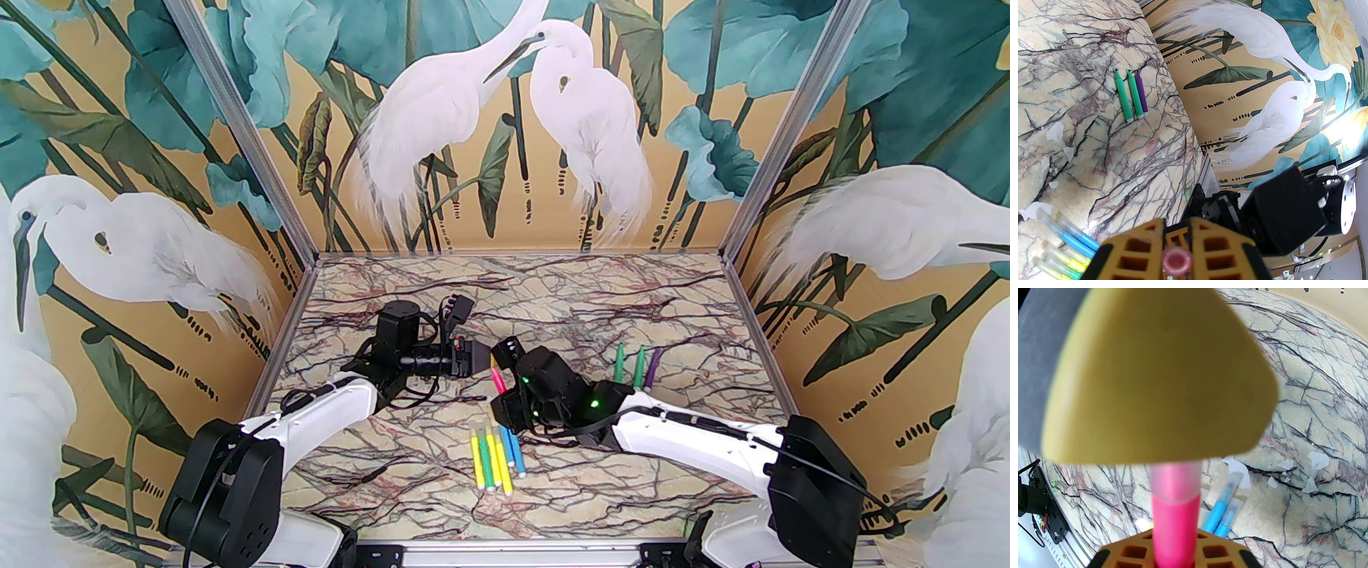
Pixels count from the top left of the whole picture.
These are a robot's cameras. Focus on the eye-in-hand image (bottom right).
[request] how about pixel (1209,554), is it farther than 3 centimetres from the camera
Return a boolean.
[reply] true
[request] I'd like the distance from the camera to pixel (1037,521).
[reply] 29.1 centimetres
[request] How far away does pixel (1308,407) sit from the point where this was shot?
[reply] 20.8 centimetres
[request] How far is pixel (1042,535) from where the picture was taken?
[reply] 27.9 centimetres
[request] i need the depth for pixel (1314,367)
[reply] 22.1 centimetres
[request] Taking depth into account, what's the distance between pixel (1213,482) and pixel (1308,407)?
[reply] 17.3 centimetres
